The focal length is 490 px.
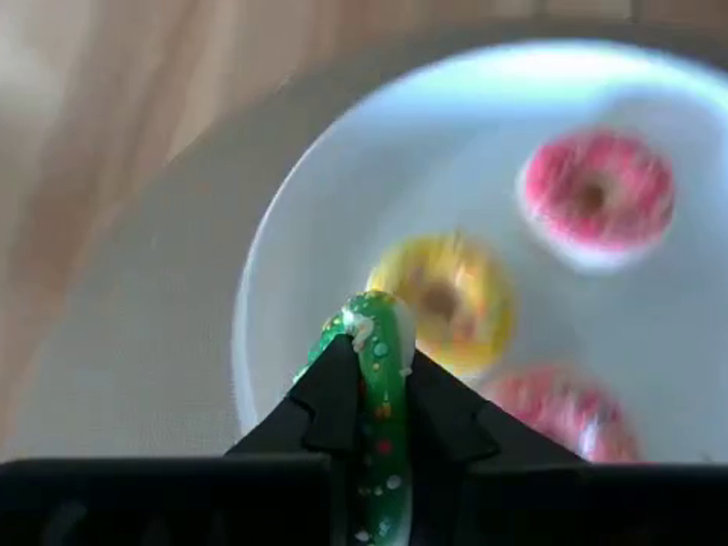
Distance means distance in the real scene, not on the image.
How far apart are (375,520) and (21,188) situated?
218 mm

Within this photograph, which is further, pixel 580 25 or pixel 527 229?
pixel 580 25

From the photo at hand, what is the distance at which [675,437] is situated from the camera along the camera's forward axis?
0.149m

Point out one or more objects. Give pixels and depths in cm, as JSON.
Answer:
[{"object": "tiny yellow donut", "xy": [443, 304], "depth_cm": 15.1}, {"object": "tiny green donut", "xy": [376, 348], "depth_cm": 9.2}]

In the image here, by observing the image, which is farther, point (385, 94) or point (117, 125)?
point (117, 125)

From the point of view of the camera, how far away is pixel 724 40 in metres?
0.198

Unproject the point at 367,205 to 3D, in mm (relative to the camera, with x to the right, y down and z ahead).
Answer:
(1, -24, 173)

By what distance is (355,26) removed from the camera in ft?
0.727

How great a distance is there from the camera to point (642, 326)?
16.1 cm

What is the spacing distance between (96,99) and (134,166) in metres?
0.046

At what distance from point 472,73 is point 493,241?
5.9 cm

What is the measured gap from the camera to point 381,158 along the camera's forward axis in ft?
0.569

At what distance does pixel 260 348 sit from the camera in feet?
0.523

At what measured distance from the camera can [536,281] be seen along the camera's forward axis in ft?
0.556

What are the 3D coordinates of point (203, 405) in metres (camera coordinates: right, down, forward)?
(-0.057, 0.047, 0.171)

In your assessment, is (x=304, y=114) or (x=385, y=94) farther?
(x=304, y=114)

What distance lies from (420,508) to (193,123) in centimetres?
19.1

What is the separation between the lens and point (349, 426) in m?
0.066
